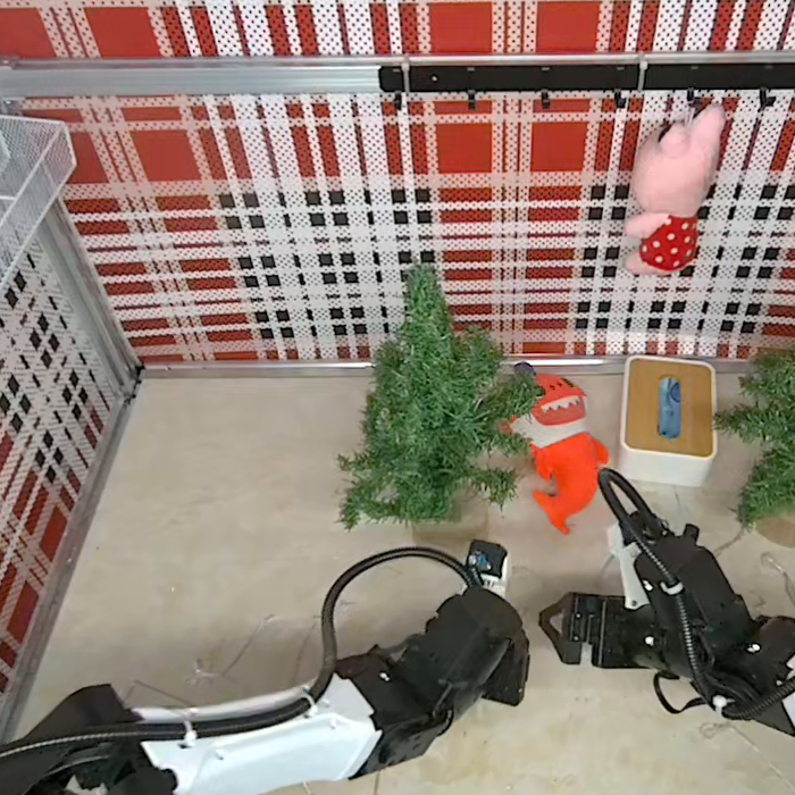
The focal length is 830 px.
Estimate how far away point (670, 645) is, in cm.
72.0
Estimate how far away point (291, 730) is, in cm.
54.0
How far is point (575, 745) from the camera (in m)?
0.875
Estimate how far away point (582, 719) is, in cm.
90.6
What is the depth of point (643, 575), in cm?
68.7
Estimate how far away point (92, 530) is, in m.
1.060
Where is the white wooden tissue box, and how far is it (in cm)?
(669, 435), 108.9 cm
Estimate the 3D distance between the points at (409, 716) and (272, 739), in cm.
12.4
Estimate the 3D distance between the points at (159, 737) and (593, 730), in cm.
54.4
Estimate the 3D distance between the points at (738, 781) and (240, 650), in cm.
56.3
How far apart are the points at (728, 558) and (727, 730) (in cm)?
22.3
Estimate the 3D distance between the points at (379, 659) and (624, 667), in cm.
23.7
